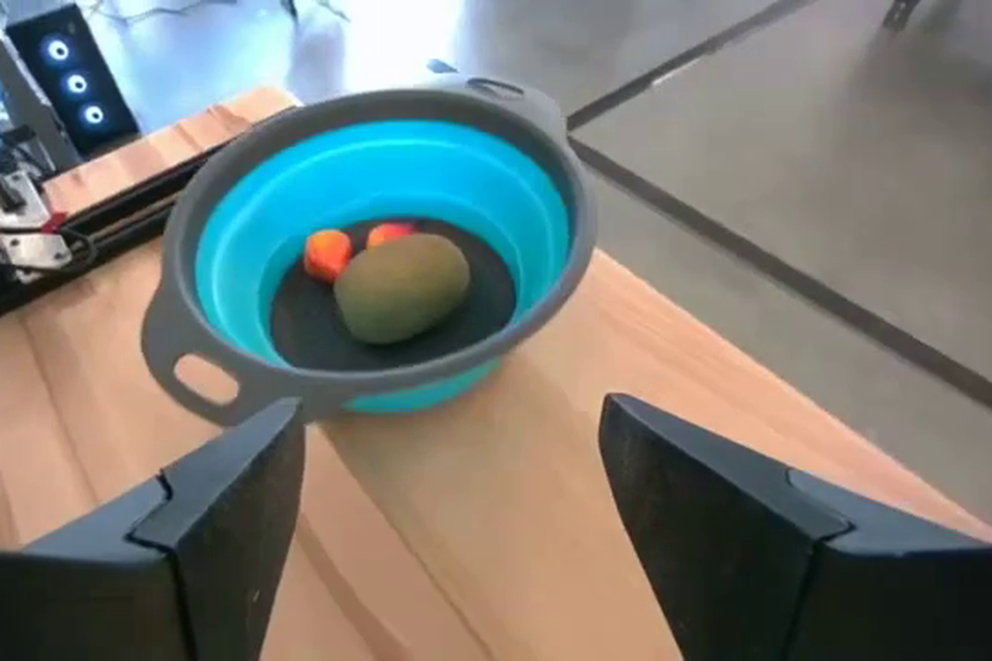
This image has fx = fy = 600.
### Is the blue bowl at (x=552, y=184) within 4 centimeters of the gripper's line of approach?
A) Yes
B) No
B

### Is the olive-brown oval fruit at (x=399, y=291) within 1 centimeter of the gripper's line of approach?
A) No
B) Yes
A

### How far forward along the gripper's axis does the blue bowl at (x=552, y=184) sit relative to the gripper's fingertips?
A) 14.9 centimeters
B) 30.1 centimeters
C) 10.5 centimeters
D) 21.2 centimeters
D

### From the fingertips, how far forward (along the gripper axis) is the olive-brown oval fruit at (x=399, y=291)?
A) 18.1 centimeters
B) 32.5 centimeters
A

